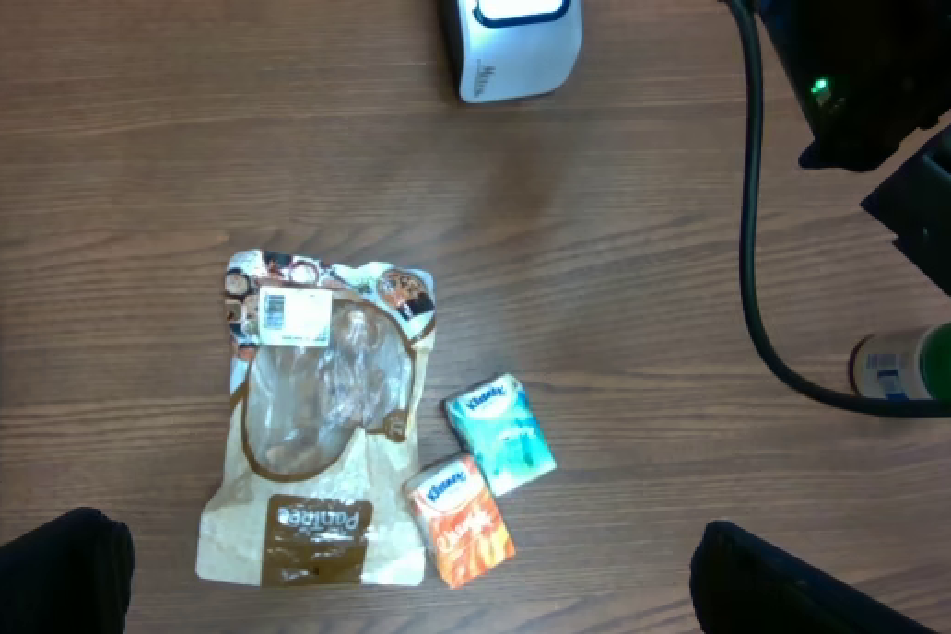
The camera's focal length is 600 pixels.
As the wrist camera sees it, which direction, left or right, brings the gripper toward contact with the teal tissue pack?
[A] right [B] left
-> [A]
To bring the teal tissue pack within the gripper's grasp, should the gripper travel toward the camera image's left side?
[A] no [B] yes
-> [A]
